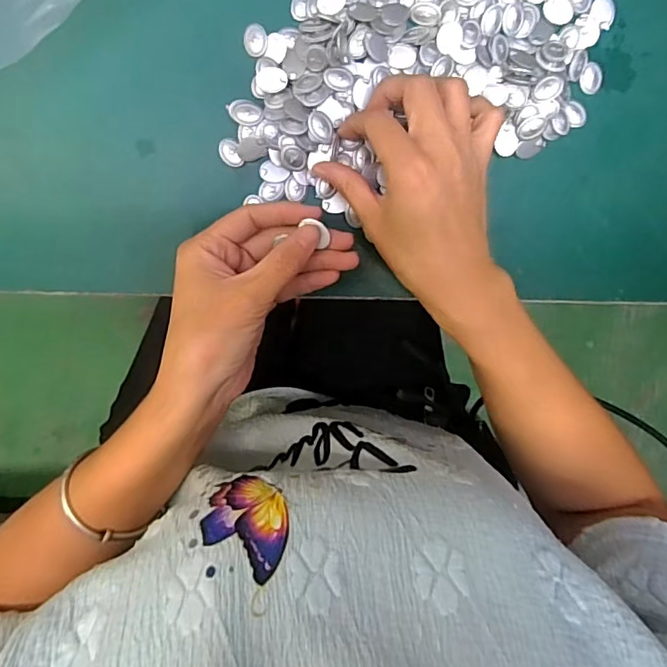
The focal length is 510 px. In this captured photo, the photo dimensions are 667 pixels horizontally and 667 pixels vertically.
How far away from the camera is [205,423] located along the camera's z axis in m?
0.278

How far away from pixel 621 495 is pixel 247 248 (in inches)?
10.74

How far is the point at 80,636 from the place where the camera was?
20.8 centimetres

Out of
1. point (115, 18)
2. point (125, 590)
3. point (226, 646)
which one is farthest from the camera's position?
point (115, 18)

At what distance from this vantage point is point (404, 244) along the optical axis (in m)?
0.271

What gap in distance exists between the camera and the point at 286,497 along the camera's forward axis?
0.755 feet

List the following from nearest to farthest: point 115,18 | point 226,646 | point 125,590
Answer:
point 226,646 → point 125,590 → point 115,18

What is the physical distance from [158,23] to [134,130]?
66mm

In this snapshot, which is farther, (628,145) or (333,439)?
(628,145)

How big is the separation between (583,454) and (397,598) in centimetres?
18.0

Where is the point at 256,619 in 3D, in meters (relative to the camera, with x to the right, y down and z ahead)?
(-0.029, 0.099, 0.198)

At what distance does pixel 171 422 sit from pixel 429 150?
0.194 metres

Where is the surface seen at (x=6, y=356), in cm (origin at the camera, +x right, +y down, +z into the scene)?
(-71.2, 4.2, 106.9)

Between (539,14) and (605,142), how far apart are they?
9.6 centimetres

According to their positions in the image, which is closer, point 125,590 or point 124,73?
point 125,590

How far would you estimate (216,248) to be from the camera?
0.874ft

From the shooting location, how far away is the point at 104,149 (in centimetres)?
29.8

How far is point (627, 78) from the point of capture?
0.326 m

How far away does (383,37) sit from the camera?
11.38 inches

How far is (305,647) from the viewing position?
196 millimetres

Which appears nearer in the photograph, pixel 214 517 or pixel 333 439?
pixel 214 517

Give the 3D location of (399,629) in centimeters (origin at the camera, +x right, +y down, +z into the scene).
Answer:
(2.2, 10.4, 20.5)

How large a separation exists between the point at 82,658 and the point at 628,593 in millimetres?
257
